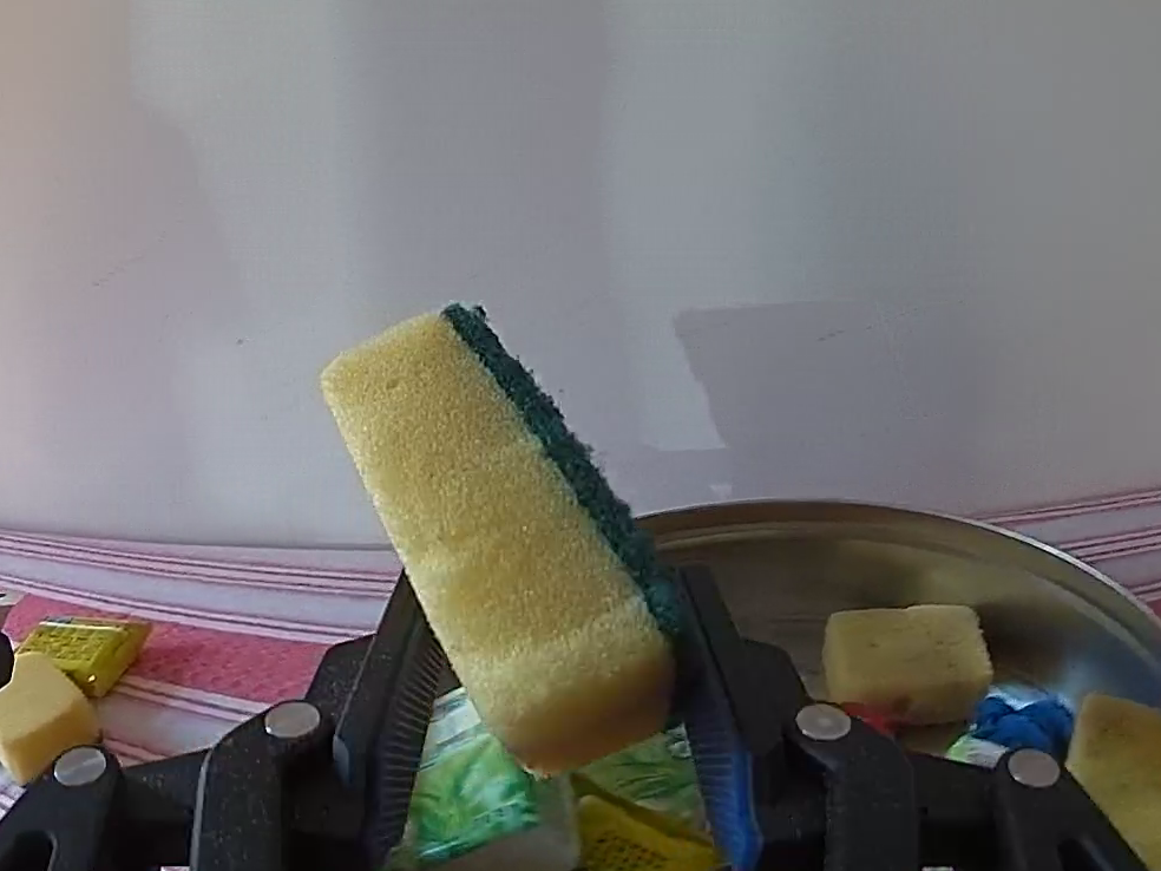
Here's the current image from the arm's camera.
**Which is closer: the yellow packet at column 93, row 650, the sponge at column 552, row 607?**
the sponge

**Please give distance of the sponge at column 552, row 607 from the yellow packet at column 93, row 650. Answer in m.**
0.30 metres

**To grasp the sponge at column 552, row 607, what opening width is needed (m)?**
0.03 metres

